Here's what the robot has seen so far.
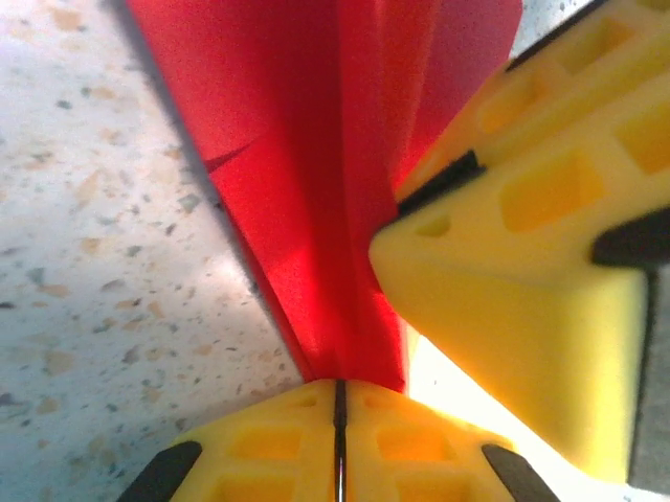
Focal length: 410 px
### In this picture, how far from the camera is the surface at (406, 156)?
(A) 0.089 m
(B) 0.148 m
(A)

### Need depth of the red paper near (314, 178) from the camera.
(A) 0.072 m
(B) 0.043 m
(A)

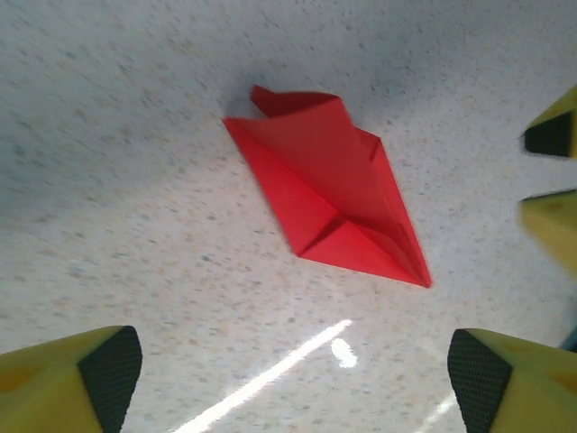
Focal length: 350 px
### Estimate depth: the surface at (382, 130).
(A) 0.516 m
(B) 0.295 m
(B)

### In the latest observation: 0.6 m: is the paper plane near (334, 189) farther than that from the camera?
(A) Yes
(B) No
(B)

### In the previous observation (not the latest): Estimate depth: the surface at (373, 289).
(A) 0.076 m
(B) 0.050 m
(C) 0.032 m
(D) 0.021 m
(A)

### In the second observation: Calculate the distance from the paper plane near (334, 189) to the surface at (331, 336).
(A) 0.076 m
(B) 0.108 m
(B)

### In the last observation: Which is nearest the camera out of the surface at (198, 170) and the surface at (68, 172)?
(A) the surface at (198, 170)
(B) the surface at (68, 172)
(B)

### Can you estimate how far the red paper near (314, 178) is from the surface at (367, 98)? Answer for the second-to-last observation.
0.016 m.

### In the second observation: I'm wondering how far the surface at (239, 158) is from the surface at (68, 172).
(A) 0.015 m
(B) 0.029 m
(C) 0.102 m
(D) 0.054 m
(C)

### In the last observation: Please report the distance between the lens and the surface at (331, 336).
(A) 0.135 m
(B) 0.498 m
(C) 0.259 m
(C)

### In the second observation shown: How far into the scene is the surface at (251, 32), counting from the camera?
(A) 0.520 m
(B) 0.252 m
(B)

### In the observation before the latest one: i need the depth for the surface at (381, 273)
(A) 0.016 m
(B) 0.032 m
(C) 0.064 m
(C)

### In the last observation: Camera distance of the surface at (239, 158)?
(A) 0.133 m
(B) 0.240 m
(B)

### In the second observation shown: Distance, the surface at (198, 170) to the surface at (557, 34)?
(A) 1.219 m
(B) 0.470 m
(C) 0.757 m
(B)

